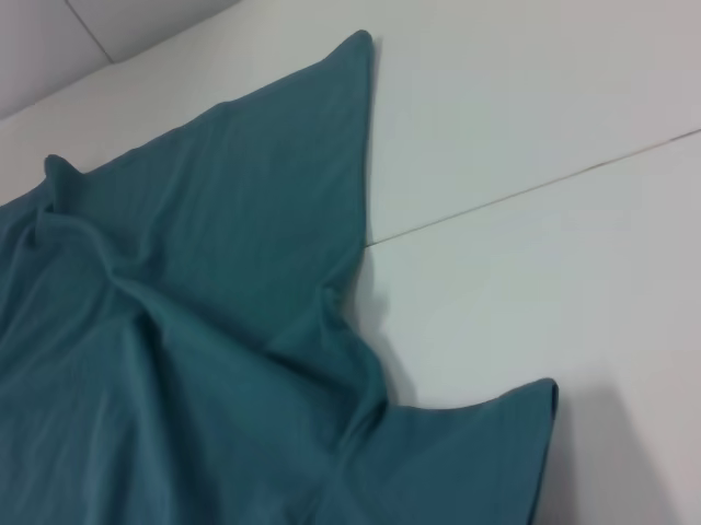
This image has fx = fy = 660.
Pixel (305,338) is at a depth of 35.9 cm.
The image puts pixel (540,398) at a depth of 26.6 cm.
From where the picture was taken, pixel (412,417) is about 29.8 cm away.
